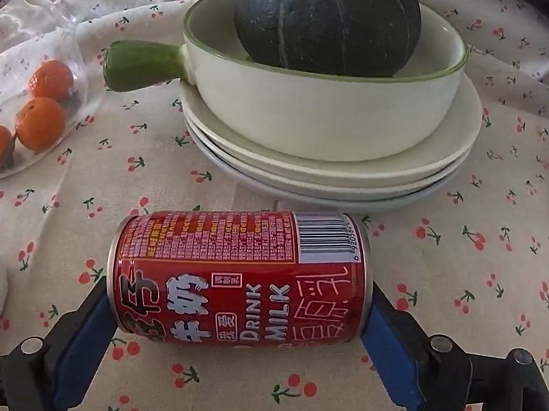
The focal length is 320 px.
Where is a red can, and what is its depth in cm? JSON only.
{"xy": [201, 277], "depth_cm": 9.3}
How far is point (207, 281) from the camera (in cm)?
9.2
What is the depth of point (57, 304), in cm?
13.2
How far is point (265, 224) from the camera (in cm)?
10.4
